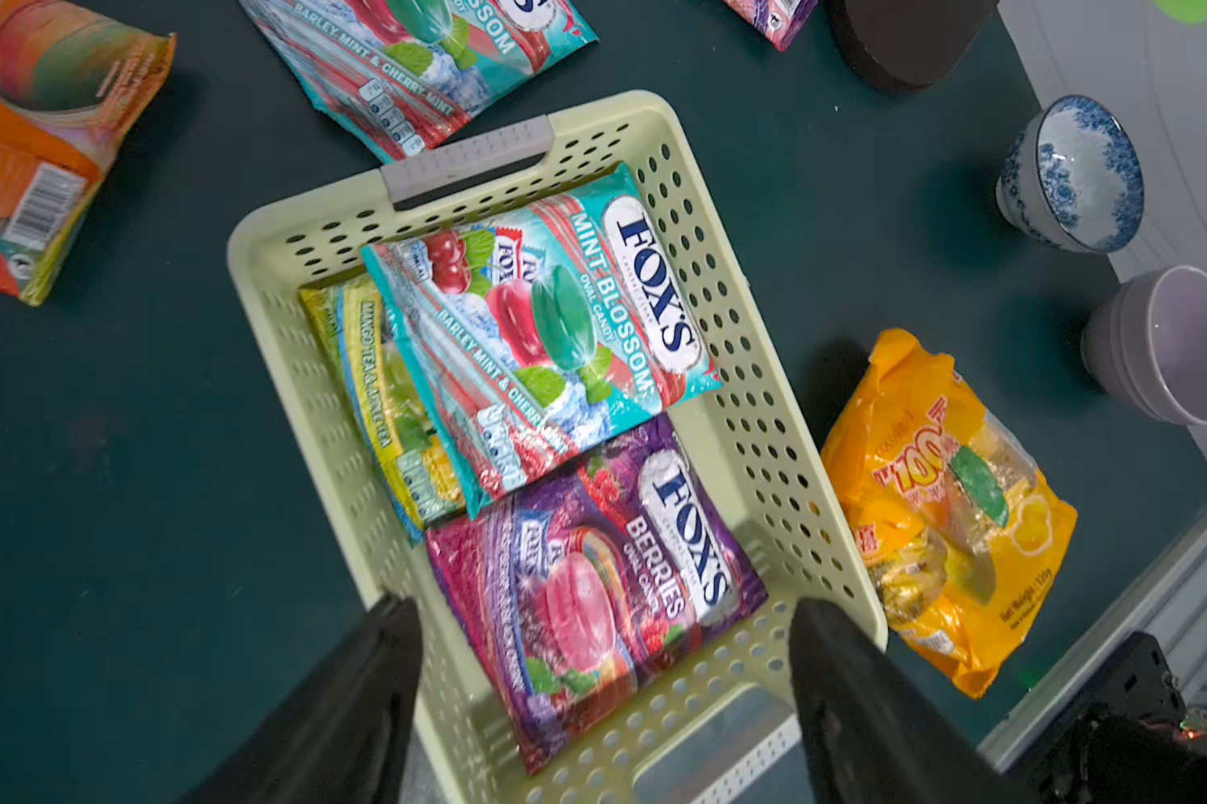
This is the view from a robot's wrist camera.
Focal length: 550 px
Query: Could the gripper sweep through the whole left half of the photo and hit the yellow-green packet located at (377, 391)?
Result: yes
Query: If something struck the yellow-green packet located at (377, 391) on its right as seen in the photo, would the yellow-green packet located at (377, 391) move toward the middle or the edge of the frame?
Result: the edge
